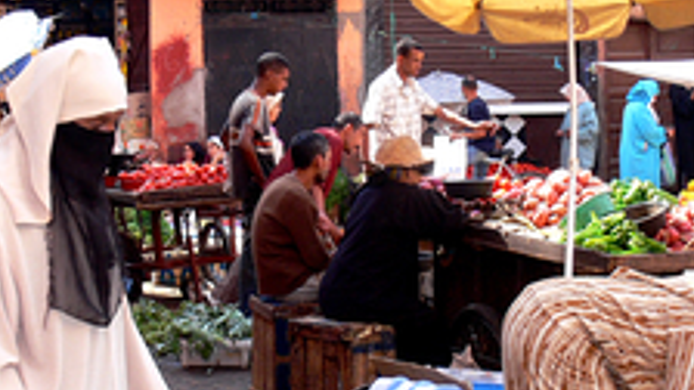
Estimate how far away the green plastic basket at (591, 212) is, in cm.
641.4
